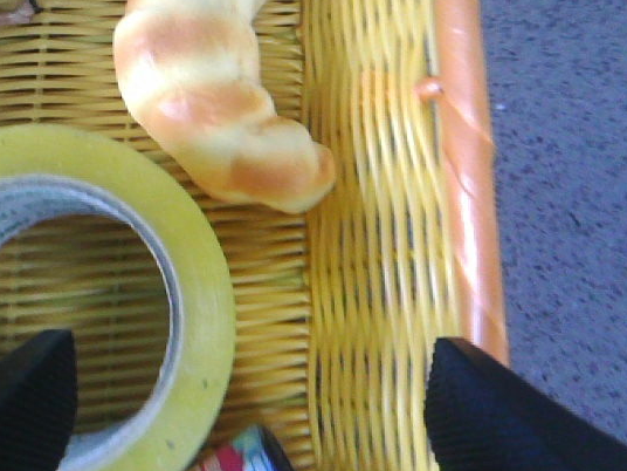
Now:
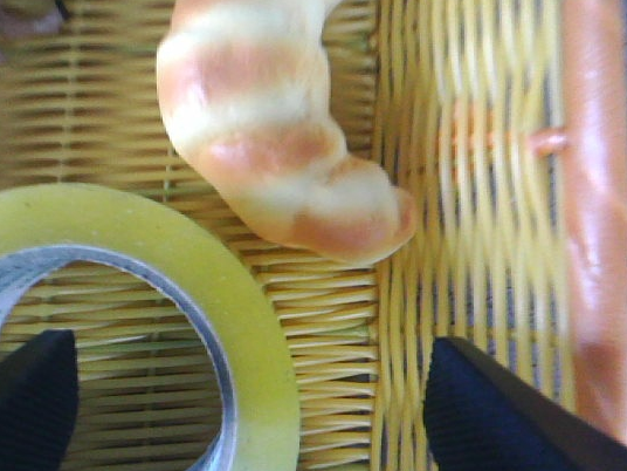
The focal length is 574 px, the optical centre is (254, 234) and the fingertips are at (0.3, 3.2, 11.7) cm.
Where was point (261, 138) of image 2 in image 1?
[200, 94]
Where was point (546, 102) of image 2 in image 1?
[426, 59]
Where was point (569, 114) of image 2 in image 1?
[442, 63]
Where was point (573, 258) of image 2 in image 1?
[451, 179]
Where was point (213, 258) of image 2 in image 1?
[162, 185]
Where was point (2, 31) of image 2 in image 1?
out of view
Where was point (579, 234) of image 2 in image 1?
[454, 159]
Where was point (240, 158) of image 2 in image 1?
[183, 112]
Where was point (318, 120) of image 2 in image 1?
[249, 82]
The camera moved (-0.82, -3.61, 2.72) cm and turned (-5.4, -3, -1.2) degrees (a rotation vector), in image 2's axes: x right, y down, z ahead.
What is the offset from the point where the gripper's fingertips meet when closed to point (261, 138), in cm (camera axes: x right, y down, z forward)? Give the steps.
Match in image 1: (200, 94)
Lens distortion: small
Corrected for the turn = (200, 94) rotated by (5.4, 3, 1.2) degrees = (233, 35)
Shift in y = 35 - 138 = -103 px
Pixels from centre = 35 - 234 = -199 px
Depth = (focal length * move down - pixels from centre * move ahead) / shift = (574 * (-3.61) - (-199) * 2.72) / (-103) = (-2072.14 - (-541.28)) / (-103) = -1530.86 / (-103) = 14.9 cm
Right of the camera = (x - centre x) * depth / focal length = (261 - 254) * 14.9 / 574 = 0.2 cm
Down from the camera = (y - centre y) * depth / focal length = (138 - 234) * 14.9 / 574 = -2.5 cm
Offset = (right, down, depth) - fingertips = (0.2, -2.5, 14.9) - (0.3, 3.2, 11.7) = (-0.1, -5.7, 3.2) cm
Would the fingertips close on that exact spot? no
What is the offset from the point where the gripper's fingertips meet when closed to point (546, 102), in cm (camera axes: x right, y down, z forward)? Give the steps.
Match in image 1: (426, 59)
Lens distortion: small
Corrected for the turn = (426, 59) rotated by (5.4, 3, 1.2) degrees = (470, -2)
Shift in y = -2 - 102 = -104 px
Pixels from centre = -2 - 234 = -236 px
Depth = (focal length * move down - pixels from centre * move ahead) / shift = (574 * (-3.61) - (-236) * 2.72) / (-104) = (-2072.14 - (-641.92)) / (-104) = -1430.22 / (-104) = 13.8 cm
Right of the camera = (x - centre x) * depth / focal length = (546 - 254) * 13.8 / 574 = 7.0 cm
Down from the camera = (y - centre y) * depth / focal length = (102 - 234) * 13.8 / 574 = -3.2 cm
Offset = (right, down, depth) - fingertips = (7.0, -3.2, 13.8) - (0.3, 3.2, 11.7) = (6.7, -6.4, 2.1) cm
Would the fingertips close on that exact spot? no
